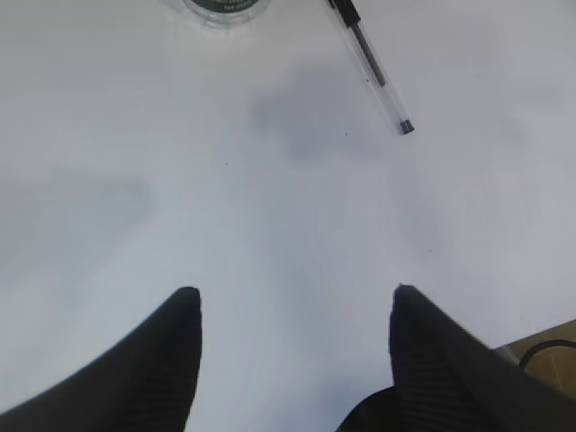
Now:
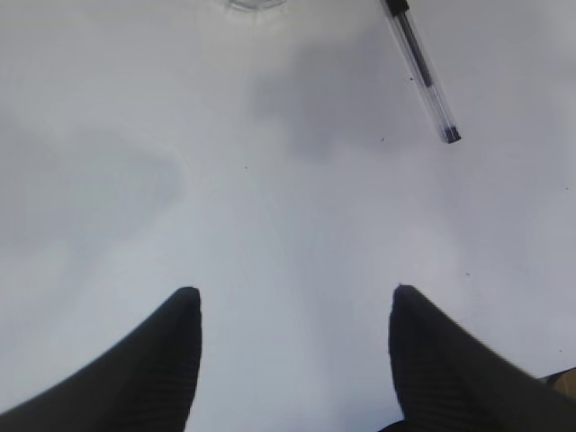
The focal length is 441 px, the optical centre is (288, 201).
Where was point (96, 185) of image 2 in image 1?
[91, 184]
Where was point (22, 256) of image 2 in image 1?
[24, 251]
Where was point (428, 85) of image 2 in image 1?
[382, 85]
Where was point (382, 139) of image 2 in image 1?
[345, 134]
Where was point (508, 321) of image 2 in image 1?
[469, 293]
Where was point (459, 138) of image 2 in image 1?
[413, 129]
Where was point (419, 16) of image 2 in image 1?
[371, 27]
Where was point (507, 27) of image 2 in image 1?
[447, 33]
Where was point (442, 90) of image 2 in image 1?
[394, 88]
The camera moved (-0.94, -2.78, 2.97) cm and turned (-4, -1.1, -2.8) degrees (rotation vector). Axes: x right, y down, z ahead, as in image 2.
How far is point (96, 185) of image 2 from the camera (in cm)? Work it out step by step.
Same point in image 1: (91, 184)
Lens distortion: small
Corrected for the turn = (91, 184) rotated by (4, 1.1, 2.8) degrees = (102, 144)
Disparity in y = 144 - 185 = -41 px
Pixels from centre = 144 - 201 = -57 px
Depth = (focal length * move down - pixels from centre * move ahead) / disparity = (441 * (-2.78) - (-57) * 2.97) / (-41) = (-1225.98 - (-169.29)) / (-41) = -1056.69 / (-41) = 25.8 cm
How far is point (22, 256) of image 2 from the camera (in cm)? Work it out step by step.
Same point in image 1: (24, 251)
Lens distortion: small
Corrected for the turn = (24, 251) rotated by (4, 1.1, 2.8) degrees = (35, 207)
Disparity in y = 207 - 256 = -49 px
Pixels from centre = 207 - 201 = 6 px
Depth = (focal length * move down - pixels from centre * move ahead) / disparity = (441 * (-2.78) - 6 * 2.97) / (-49) = (-1225.98 - 17.82) / (-49) = -1243.8 / (-49) = 25.4 cm
